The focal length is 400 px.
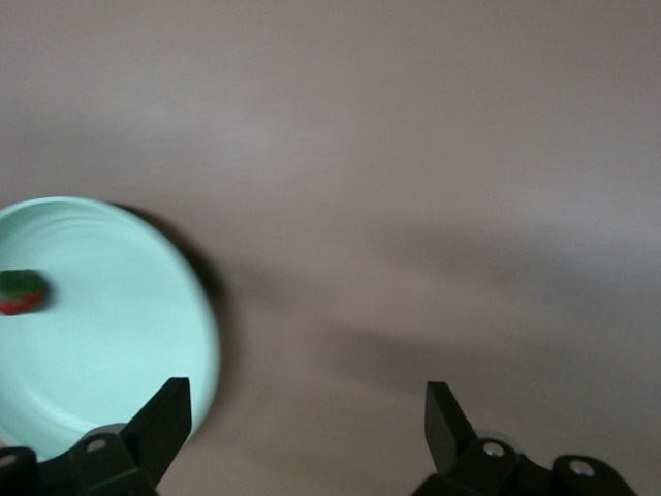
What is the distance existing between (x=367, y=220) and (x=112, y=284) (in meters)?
0.188

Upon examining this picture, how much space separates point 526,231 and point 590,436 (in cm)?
14.8

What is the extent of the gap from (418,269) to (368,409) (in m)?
0.107

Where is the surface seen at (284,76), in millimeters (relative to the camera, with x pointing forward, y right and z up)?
(255, -32, 112)

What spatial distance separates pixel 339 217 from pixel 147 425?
0.577 ft

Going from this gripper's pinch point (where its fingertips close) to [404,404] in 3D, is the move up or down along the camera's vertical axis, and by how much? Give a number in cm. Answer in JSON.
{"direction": "down", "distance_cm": 4.4}

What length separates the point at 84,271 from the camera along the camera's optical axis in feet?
0.941

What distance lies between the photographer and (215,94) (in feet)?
0.858

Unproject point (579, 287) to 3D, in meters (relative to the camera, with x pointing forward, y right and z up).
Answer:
(0.255, 0.158, -0.023)

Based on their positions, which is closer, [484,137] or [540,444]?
[484,137]

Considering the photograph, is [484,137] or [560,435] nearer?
[484,137]

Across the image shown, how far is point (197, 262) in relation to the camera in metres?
0.280

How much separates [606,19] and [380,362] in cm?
25.1

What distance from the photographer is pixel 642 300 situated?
0.253 metres

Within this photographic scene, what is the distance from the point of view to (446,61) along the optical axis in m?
0.244

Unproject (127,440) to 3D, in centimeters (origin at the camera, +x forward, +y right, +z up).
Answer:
(11.3, -5.9, -5.4)

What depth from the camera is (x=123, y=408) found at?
0.971 ft

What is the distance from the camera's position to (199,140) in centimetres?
26.7

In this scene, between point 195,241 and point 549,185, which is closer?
point 549,185

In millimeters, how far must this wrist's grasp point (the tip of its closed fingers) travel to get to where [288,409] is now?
138

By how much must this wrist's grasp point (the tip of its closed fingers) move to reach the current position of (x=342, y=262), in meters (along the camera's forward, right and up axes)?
(0.105, 0.016, 0.055)

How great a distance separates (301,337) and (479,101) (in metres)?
0.193

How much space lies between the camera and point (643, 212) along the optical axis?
0.245m

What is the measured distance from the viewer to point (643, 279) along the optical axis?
251 millimetres

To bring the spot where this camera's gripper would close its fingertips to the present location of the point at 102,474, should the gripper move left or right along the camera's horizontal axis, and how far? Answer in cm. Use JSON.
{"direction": "left", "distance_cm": 4.2}
